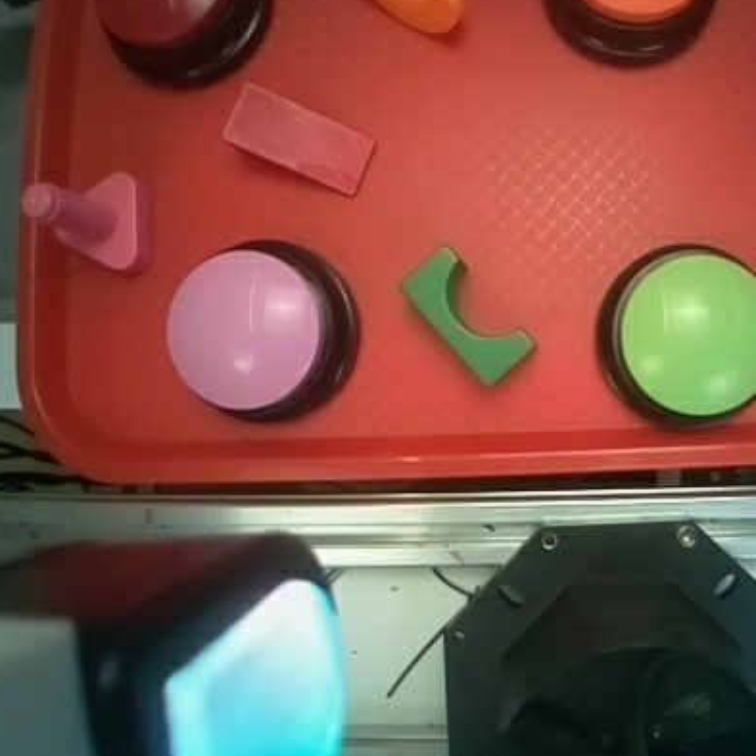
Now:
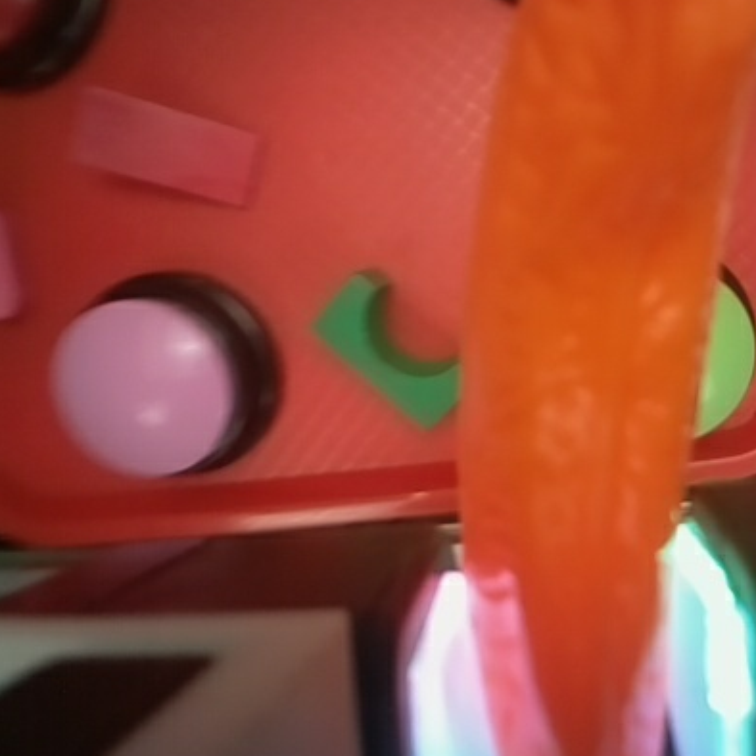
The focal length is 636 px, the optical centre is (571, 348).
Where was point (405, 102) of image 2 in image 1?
[496, 125]
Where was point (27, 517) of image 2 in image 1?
[98, 454]
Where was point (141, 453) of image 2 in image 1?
[231, 384]
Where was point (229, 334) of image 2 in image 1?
[324, 292]
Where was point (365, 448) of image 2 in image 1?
[425, 412]
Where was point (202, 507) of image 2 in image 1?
[268, 455]
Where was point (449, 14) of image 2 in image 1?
[538, 63]
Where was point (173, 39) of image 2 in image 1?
[313, 62]
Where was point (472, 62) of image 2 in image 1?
[553, 99]
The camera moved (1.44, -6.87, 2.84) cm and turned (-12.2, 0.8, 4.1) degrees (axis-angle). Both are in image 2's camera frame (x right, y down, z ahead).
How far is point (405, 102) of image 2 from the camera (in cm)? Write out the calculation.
Match in image 1: (496, 125)
Lens distortion: small
With the camera's turn undone = (496, 125) rotated by (12.2, -0.8, -4.1) degrees = (456, -35)
Parallax in y = -35 - 102 = -137 px
Pixels from centre = -35 - 348 = -383 px
Depth = (focal length × move down - pixels from centre × move ahead) / parallax = (636 × (-6.87) - (-383) × 2.84) / (-137) = (-4369.32 - (-1087.72)) / (-137) = -3281.6 / (-137) = 24.0 cm
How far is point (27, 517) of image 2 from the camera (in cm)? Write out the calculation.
Match in image 1: (98, 454)
Lens distortion: too large to triangulate
Depth ≈ 25.4 cm
